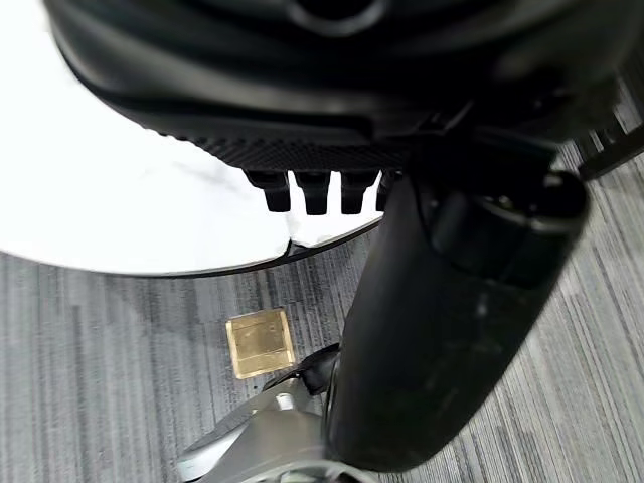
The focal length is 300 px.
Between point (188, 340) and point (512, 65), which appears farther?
point (188, 340)

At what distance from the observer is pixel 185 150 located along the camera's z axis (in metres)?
0.302

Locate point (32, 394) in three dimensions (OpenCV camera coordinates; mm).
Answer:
(-615, 284, 607)

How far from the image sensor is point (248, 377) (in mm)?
627

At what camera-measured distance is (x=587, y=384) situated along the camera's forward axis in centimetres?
64.8

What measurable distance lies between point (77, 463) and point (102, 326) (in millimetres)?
259

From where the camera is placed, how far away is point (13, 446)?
22.97 inches

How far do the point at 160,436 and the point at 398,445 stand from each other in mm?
707

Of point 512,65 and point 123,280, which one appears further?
point 123,280

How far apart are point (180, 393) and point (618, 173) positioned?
1.123 m

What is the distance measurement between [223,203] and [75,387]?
617mm

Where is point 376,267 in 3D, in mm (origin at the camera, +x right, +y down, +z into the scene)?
(8, 3, 61)

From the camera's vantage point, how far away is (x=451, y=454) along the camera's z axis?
0.625 m

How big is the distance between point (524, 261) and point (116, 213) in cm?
33.7

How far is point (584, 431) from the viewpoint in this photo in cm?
62.9

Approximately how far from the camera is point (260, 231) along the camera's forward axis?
0.283 metres

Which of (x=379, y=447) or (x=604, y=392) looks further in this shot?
(x=604, y=392)

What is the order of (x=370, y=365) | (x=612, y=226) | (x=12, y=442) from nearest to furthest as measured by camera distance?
1. (x=370, y=365)
2. (x=12, y=442)
3. (x=612, y=226)

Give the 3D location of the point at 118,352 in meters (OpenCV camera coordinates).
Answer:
(-0.451, 0.203, 0.630)

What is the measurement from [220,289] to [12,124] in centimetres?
42.4

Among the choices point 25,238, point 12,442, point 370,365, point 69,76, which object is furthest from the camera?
point 12,442

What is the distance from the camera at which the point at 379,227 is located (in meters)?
0.064

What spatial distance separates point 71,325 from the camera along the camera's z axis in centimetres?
63.9
